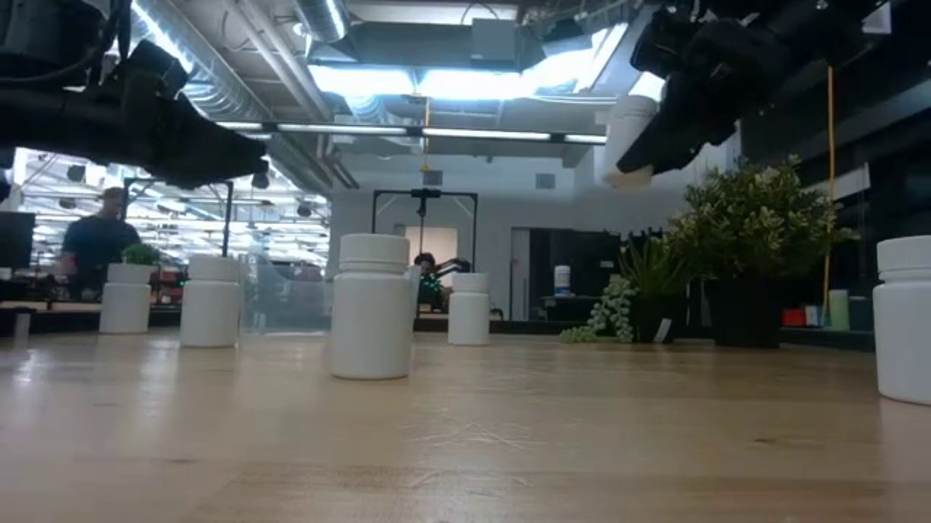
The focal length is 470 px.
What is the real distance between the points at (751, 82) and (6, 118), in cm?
56.2
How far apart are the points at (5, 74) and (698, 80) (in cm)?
56.4
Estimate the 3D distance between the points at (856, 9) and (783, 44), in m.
0.08
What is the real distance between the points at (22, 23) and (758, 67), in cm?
56.6
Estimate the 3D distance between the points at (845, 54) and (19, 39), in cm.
67.7
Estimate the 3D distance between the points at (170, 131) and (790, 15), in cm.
50.5
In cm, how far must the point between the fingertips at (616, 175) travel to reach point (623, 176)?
1.9
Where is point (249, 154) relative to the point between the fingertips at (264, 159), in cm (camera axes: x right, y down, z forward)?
0.1, 0.3, -3.3
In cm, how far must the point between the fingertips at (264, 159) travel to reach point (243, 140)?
3.7
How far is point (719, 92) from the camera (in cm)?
34.7
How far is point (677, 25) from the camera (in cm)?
36.8
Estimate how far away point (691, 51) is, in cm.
33.1
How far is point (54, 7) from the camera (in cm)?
39.9
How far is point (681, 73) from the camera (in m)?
0.42
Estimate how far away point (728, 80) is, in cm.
33.8
